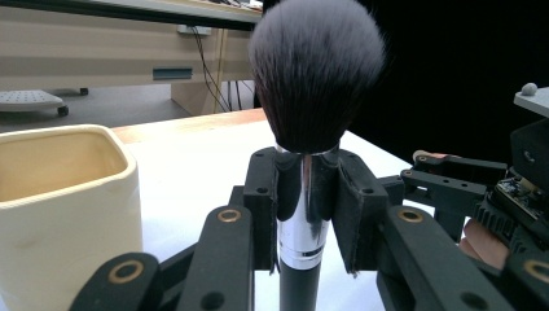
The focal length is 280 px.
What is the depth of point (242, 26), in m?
1.27
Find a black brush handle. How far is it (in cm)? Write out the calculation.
Position in the image: (298, 280)
Opposite edges: (279, 285), (317, 289)
Size in the image = sqrt((317 - 279)**2 + (289 - 285)**2) = 38 px
Actual size ~ 1.7 cm
Depth = focal length * actual size / size in the image = 280 * 1.7 / 38 = 12.5 cm
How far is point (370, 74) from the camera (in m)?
0.07
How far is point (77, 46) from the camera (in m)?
1.16
